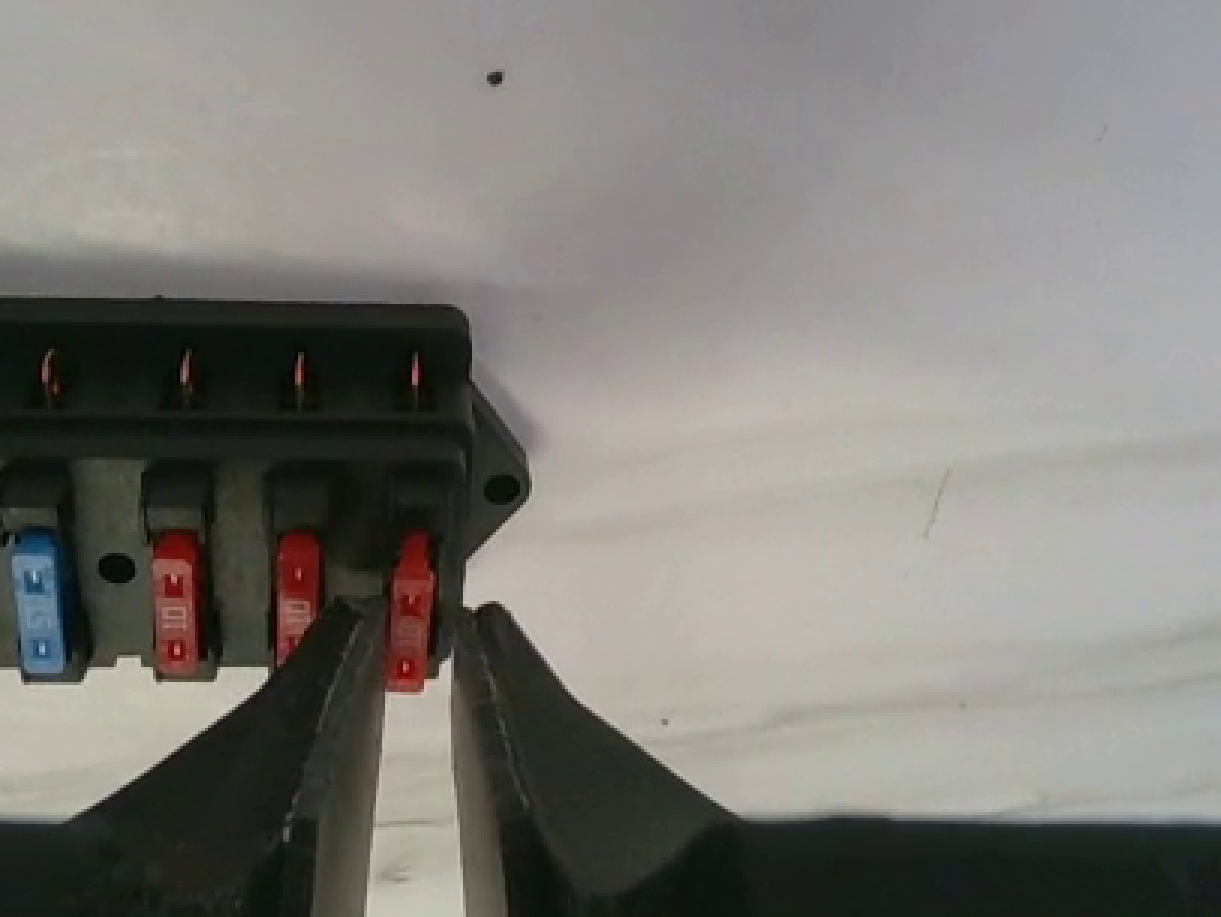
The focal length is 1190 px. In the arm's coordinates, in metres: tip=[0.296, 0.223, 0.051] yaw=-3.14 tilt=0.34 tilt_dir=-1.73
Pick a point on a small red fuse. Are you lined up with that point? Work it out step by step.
Small red fuse: at (178, 551)
Going straight down, the gripper lands at: (393, 605)
Error right in the picture ≈ -0.026 m
Error up in the picture ≈ 0.009 m
Picture right, in the arm's axes = (cos(yaw), sin(yaw)) = (cos(-3.14), sin(-3.14)) = (-1.000, -0.002)
Picture up, in the arm's axes = (-sin(yaw), cos(yaw)) = (0.002, -1.000)
Move = error right * picture right + error up * picture up = -0.026 * (-1.000, -0.002) + 0.009 * (0.002, -1.000) = (0.026, -0.009) m
Goal = tip + move = (0.296, 0.223) + (0.026, -0.009) = (0.322, 0.214) m
Length of the move = sqrt(0.026^2 + (-0.009)^2) = 0.028 m
Lined up (within 0.02 m)? 0.028 >= 0.02, so no
